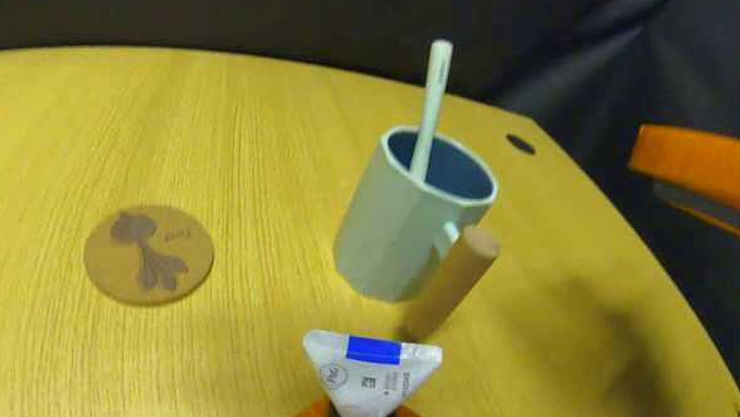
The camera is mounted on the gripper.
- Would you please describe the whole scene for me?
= A pale mint mug with a light-coloured stick in it stands on a light wooden table, next to a plain wooden cylinder. A round brown coaster with a dark plant-like print lies to the left, and a white packet with a blue patch is at the bottom edge. Dark fabric hangs behind the table, and an orange part juts in from the right.
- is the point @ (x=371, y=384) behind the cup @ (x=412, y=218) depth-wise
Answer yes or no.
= No.
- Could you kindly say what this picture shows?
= It shows a wooden tabletop with a mug holding a stick, a wooden cylinder, a round coaster and a white packet, against a dark backdrop.
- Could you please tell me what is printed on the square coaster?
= The coaster is round, with a plant-like vegetable print.
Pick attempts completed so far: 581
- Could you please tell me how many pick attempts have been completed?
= 581 pick attempts
